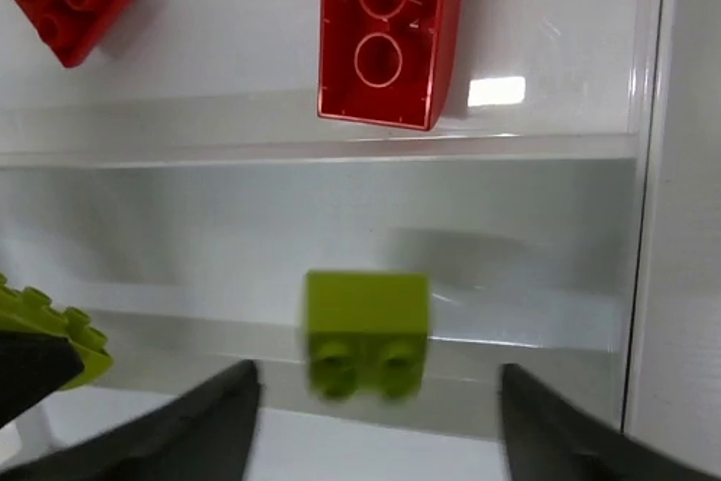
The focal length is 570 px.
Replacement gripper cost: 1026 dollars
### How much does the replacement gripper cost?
The replacement gripper costs 1026 dollars.

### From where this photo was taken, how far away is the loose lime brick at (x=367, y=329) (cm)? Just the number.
13.7

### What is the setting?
It is a smooth, whitish surface divided into sections by raised ledges.

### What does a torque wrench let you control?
How tightly a fastener is turned.

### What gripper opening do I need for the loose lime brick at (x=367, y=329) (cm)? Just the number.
2.9

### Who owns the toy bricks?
Can't tell from the photo.

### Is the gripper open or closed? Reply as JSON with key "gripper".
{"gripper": "open"}

